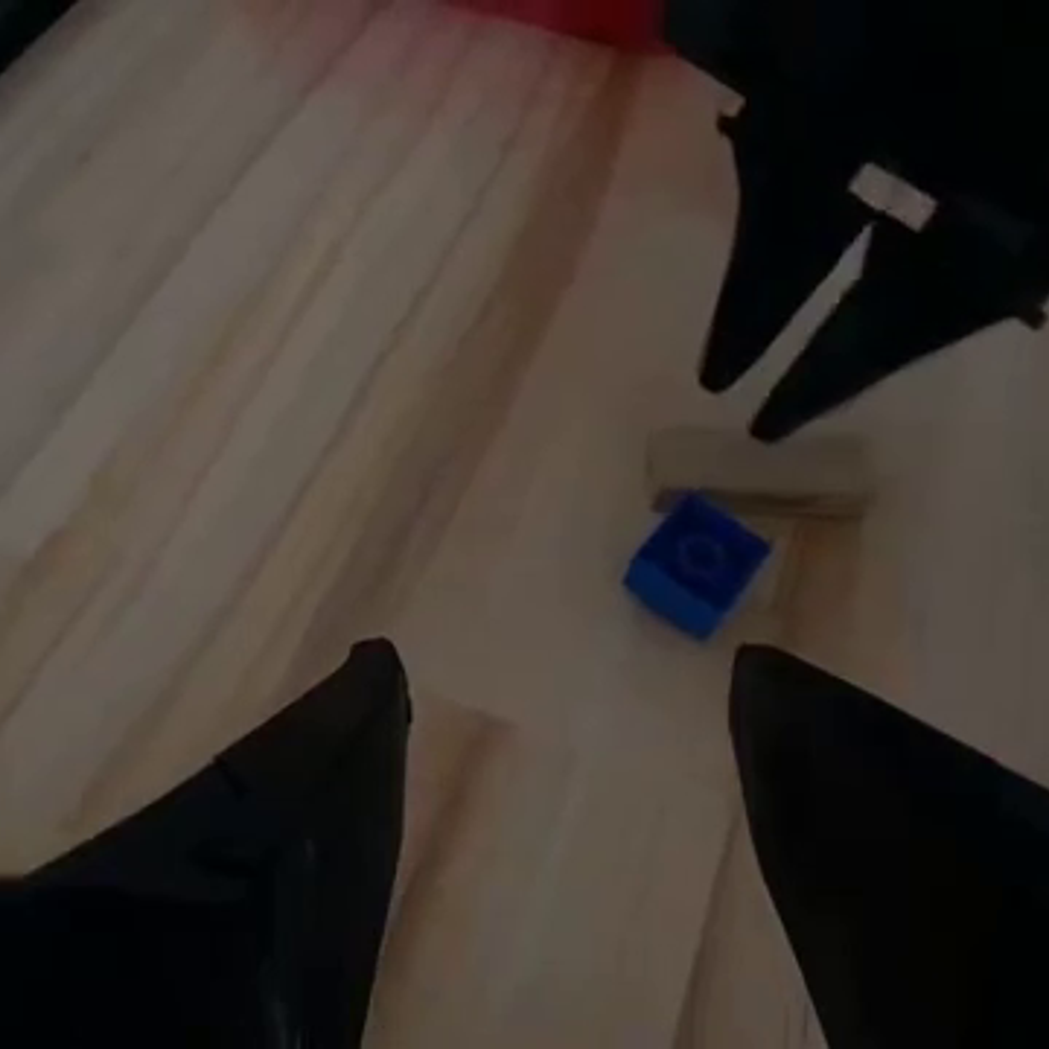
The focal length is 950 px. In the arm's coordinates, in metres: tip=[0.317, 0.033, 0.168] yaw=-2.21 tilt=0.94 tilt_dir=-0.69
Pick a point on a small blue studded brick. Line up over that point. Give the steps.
Small blue studded brick: at (700, 558)
Spot straight below the gripper: (489, 959)
Gap right in the image ≈ 0.063 m
Gap up in the image ≈ 0.112 m
Image right, in the arm's axes = (cos(yaw), sin(yaw)) = (cos(-2.21), sin(-2.21)) = (-0.597, -0.803)
Image up, in the arm's axes = (-sin(yaw), cos(yaw)) = (0.803, -0.597)
Move = gap right · image right + gap up · image up = 0.063 · (-0.597, -0.803) + 0.112 · (0.803, -0.597) = (0.052, -0.117) m
Target = tip + move = (0.317, 0.033) + (0.052, -0.117) = (0.369, -0.084) m
Length of the move = √(0.052² + (-0.117)²) = 0.128 m
Already lined up (within 0.02 m)? 0.128 ≥ 0.02, so no
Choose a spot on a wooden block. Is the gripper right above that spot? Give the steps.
Wooden block: at (796, 479)
Spot straight below the gripper: (489, 959)
Gap right in the image ≈ 0.106 m
Gap up in the image ≈ 0.155 m
Image right, in the arm's axes = (cos(yaw), sin(yaw)) = (cos(-2.21), sin(-2.21)) = (-0.597, -0.803)
Image up, in the arm's axes = (-sin(yaw), cos(yaw)) = (0.803, -0.597)
Move = gap right · image right + gap up · image up = 0.106 · (-0.597, -0.803) + 0.155 · (0.803, -0.597) = (0.061, -0.178) m
Target = tip + move = (0.317, 0.033) + (0.061, -0.178) = (0.378, -0.145) m
Length of the move = √(0.061² + (-0.178)²) = 0.188 m
Lined up (within 0.02 m)? 0.188 ≥ 0.02, so no
